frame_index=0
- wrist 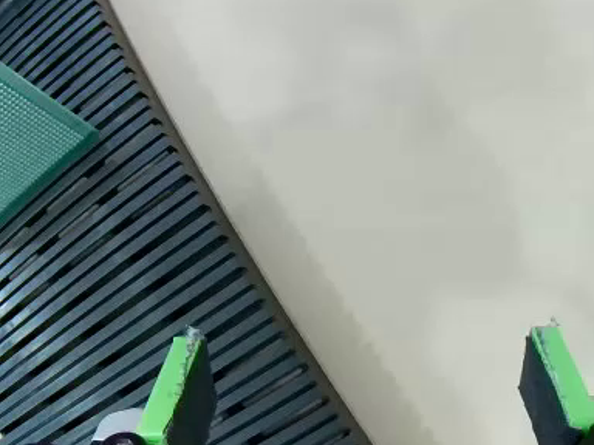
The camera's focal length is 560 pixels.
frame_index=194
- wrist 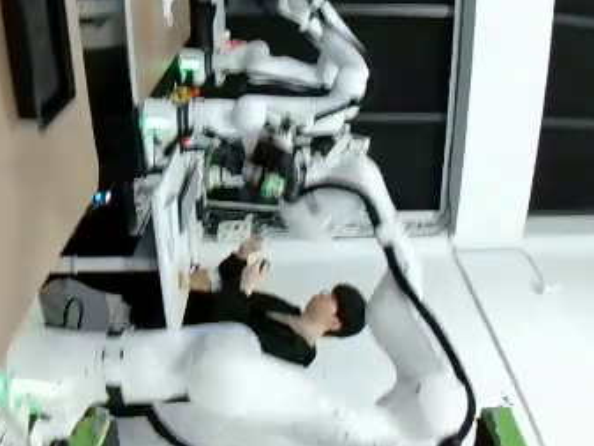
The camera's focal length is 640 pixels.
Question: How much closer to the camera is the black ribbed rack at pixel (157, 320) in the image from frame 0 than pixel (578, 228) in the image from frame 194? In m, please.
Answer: 5.282 m

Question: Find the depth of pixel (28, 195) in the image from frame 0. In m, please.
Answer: 0.265 m

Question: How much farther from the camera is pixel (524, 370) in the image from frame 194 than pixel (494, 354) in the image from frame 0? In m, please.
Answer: 3.730 m

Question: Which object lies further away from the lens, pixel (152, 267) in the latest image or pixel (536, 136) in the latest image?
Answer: pixel (536, 136) in the latest image

